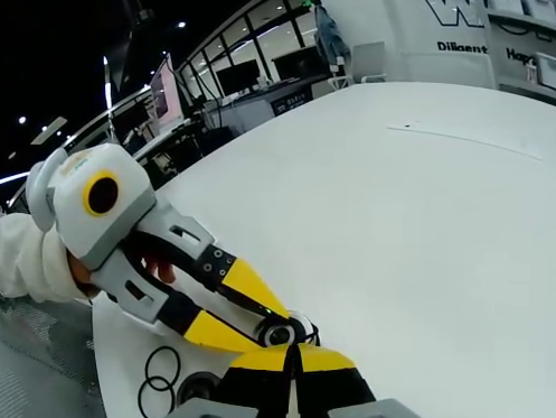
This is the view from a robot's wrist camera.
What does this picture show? A hand-held gripper with yellow-and-black fingers is holding a small round dark part over a white surface in an office, next to the tips of another gripper and some black rings.
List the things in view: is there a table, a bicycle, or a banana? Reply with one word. Table
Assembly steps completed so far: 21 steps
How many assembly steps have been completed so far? 21 steps have been completed so far.
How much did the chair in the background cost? Can't tell from the photo.
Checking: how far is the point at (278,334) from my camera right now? I'd estimate 12.8 cm.
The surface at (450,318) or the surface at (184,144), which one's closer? The closer one is the surface at (450,318).
